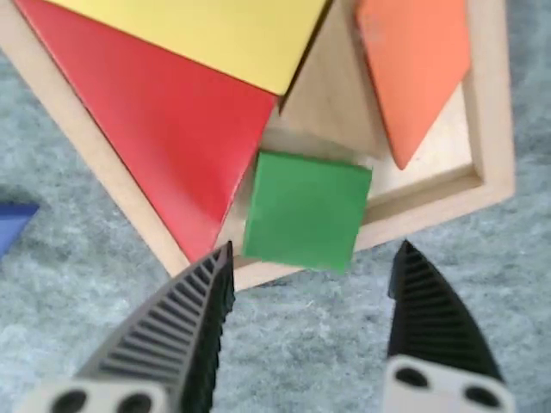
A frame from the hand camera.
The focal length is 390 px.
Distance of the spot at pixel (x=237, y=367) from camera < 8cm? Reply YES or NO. NO
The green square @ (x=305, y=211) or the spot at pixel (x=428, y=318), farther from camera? the green square @ (x=305, y=211)
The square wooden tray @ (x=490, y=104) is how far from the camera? ~11.2cm
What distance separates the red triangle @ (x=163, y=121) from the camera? ~10.8cm
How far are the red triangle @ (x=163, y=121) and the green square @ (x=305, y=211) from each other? ~4.8cm
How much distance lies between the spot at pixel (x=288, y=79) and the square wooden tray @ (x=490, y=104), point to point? ~5.9cm
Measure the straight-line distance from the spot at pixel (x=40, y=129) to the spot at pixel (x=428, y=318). ~12.3cm
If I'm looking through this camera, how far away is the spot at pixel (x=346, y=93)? ~10.6cm
